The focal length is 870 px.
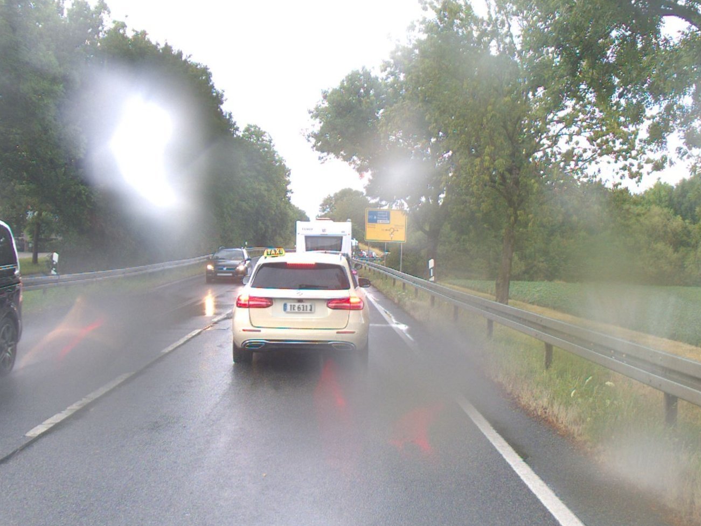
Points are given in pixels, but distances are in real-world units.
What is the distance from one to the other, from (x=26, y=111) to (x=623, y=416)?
2587 cm

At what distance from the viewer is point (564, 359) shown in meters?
11.8

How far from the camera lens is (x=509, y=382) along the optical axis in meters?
10.2

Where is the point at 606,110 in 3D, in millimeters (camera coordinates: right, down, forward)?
(4533, -2572, 15362)

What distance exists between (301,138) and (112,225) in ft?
43.5

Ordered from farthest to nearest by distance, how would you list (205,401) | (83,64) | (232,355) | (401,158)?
(401,158), (83,64), (232,355), (205,401)

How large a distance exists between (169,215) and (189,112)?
40.2 ft

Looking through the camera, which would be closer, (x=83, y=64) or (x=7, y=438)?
(x=7, y=438)

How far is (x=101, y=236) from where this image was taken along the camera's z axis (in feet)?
123

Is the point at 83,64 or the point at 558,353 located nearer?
the point at 558,353

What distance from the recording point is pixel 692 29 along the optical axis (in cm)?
819

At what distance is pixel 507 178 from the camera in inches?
1194

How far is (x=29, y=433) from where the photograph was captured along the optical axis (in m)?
7.32

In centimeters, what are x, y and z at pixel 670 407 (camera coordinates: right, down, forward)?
(307, 133, 842)

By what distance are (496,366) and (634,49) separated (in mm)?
6497

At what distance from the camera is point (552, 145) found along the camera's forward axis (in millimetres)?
28830

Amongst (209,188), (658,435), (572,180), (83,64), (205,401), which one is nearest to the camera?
(658,435)

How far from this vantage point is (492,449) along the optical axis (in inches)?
272

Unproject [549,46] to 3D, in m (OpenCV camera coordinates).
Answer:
(3.31, -3.43, 14.40)

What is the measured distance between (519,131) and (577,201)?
2949mm

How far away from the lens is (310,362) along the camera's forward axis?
10.8m

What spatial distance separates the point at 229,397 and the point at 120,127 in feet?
92.0
